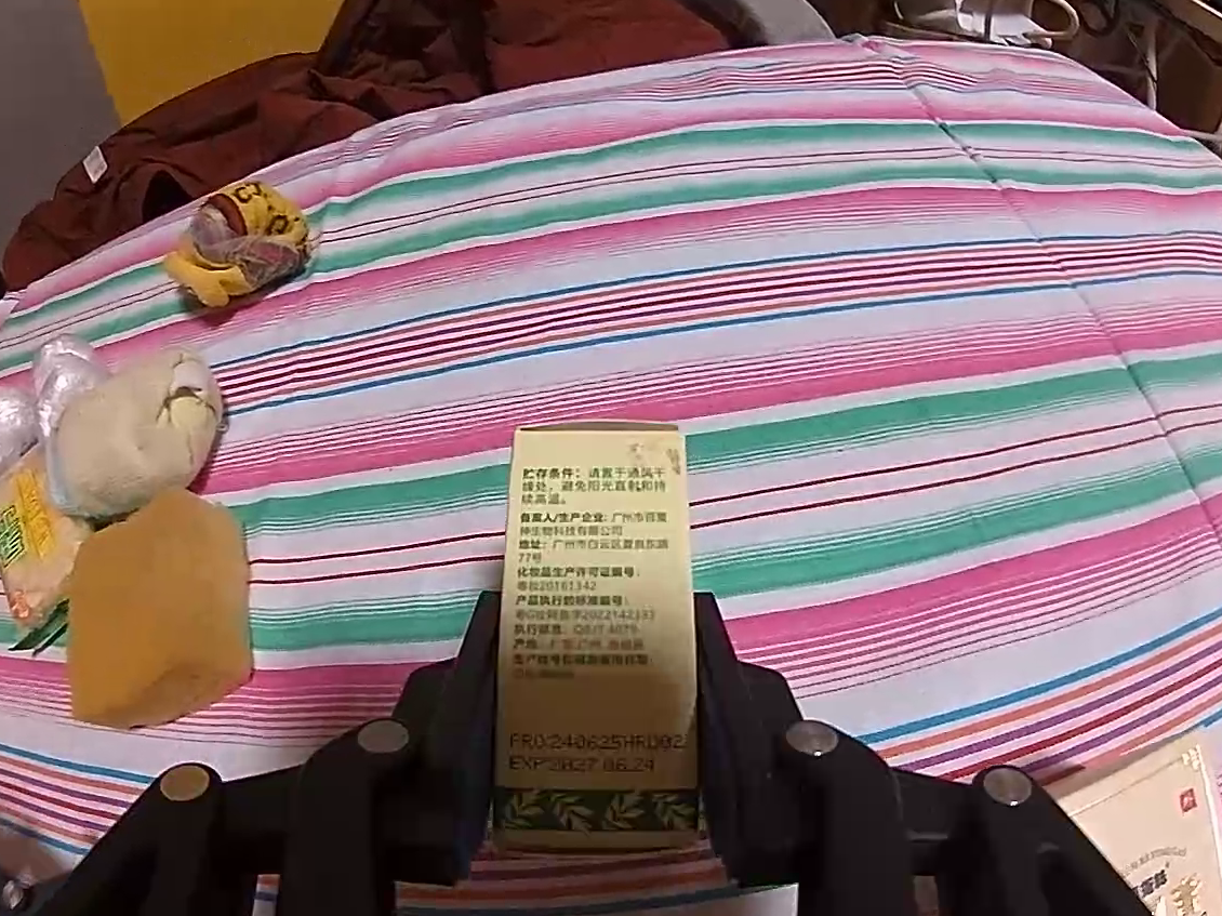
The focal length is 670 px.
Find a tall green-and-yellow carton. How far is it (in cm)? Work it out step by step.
Pixel: (597, 608)
Edges: (499, 641), (695, 634)
Size in the image = √((695 − 499)² + (641 − 634)²) = 196 px
Real size ≈ 3.0 cm
Distance from the camera = focal length × real size / size in the image = 670 × 3.0 / 196 = 10.3 cm
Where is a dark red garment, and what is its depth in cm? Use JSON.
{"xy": [415, 25], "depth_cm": 64.0}
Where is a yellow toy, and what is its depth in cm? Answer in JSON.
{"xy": [242, 248], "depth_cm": 26.5}
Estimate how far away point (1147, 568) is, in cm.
15.1
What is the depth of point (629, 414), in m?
0.216
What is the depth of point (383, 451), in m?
0.223
